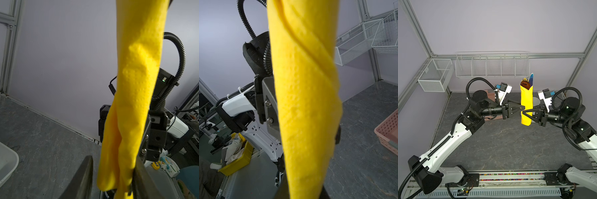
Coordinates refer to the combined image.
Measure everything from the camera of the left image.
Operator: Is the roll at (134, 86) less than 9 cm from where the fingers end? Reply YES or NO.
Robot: YES
